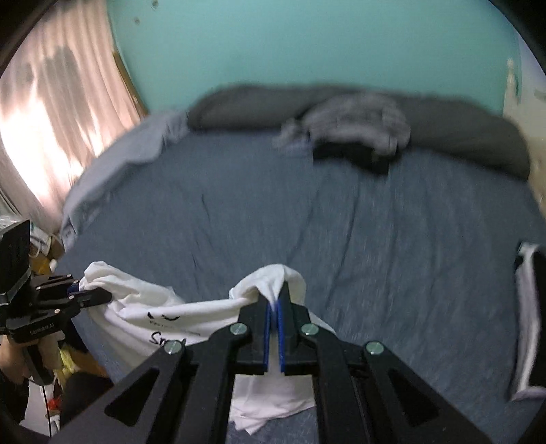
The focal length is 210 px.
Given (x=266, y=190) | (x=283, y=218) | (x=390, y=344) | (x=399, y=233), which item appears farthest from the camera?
(x=266, y=190)

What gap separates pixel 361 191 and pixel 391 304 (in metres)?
0.334

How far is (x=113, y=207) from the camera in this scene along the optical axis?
2.570 feet

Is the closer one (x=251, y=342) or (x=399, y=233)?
(x=251, y=342)

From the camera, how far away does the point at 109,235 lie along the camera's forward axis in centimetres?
65.4

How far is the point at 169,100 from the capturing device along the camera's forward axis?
4.491 ft

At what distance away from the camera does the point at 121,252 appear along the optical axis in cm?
57.5

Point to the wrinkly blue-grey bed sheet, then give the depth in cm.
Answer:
[375, 222], 47.0 cm

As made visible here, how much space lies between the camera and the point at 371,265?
1.311ft

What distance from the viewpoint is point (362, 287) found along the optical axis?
376mm

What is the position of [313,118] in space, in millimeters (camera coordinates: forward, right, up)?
(697, 155, 442)

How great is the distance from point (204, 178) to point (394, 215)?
2.164ft

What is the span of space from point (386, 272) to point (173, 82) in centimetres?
185.4

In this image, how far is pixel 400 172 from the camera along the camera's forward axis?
22.56 inches

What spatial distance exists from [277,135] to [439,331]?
92.4 centimetres

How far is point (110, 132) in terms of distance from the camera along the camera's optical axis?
1307mm

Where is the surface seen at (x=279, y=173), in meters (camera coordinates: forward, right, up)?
(0.672, 0.023, 0.203)

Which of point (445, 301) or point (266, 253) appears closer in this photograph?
point (445, 301)
